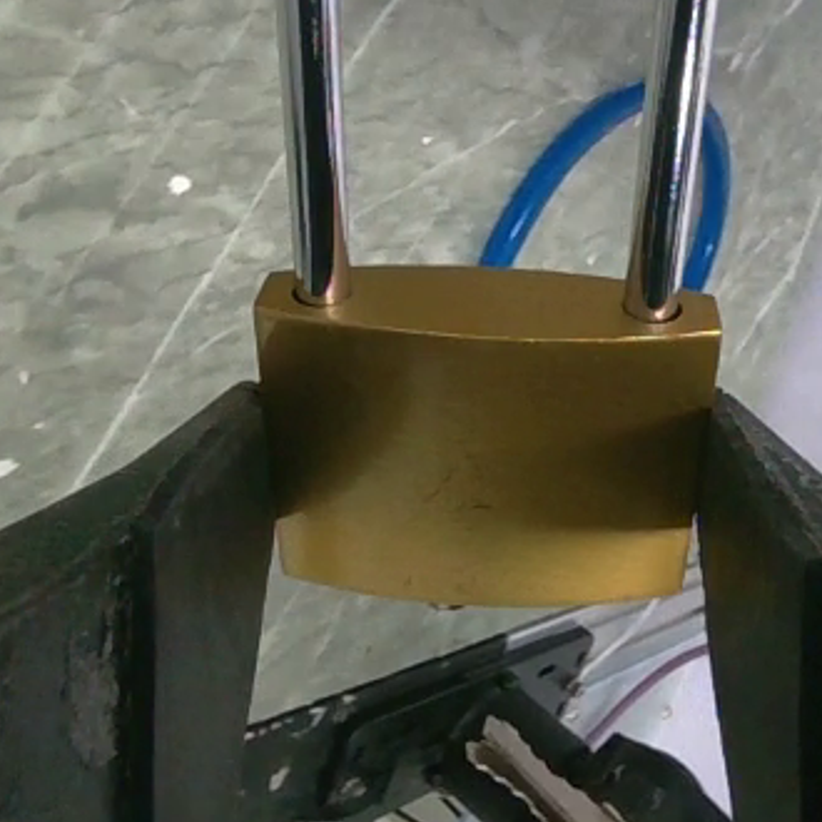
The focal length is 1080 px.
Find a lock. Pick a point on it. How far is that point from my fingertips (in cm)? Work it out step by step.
Where the fingertips would meet: at (496, 409), depth ~ 14.9 cm
Lock: at (486, 394), depth ~ 12.8 cm
Forward = object depth - fingertip depth = 12.8 - 14.9 = -2.1 cm
Right of the fingertips ~ 0.0 cm
Down from the fingertips ~ -0.4 cm
Total distance = sqrt(forward**2 + right**2 + down**2) = sqrt((-2.1)**2 + 0.0**2 + (-0.4)**2) = 2.1 cm
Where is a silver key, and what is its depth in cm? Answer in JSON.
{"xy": [584, 818], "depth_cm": 48.2}
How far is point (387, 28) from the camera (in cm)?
35.0
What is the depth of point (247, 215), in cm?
33.7
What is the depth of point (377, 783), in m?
0.517
